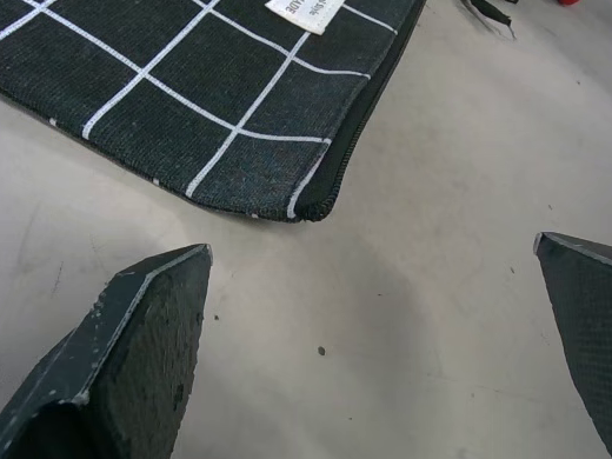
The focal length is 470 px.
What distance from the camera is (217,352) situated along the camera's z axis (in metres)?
0.115

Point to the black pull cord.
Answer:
[489,8]

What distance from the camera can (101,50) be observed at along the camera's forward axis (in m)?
0.134

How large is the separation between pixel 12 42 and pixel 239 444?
0.119 metres

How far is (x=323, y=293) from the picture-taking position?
13.0 cm

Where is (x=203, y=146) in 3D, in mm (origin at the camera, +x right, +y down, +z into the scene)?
(-29, -23, 132)

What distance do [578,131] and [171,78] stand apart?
0.583 ft

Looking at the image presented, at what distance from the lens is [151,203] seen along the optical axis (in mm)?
125

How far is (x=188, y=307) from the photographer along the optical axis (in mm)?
86

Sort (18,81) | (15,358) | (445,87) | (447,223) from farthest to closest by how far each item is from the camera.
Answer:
(445,87) > (447,223) > (18,81) > (15,358)

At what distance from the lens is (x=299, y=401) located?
11.5cm

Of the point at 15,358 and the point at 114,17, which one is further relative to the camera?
the point at 114,17

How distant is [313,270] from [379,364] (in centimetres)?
3.2

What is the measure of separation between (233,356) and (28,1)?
113 mm

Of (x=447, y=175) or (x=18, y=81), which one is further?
(x=447, y=175)

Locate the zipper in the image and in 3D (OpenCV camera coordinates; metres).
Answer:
(393,67), at (0.034, -0.063, 0.179)

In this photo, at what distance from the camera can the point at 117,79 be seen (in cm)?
13.2

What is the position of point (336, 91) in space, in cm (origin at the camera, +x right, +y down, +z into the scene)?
(1.0, -4.6, 15.5)

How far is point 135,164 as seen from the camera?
126 millimetres
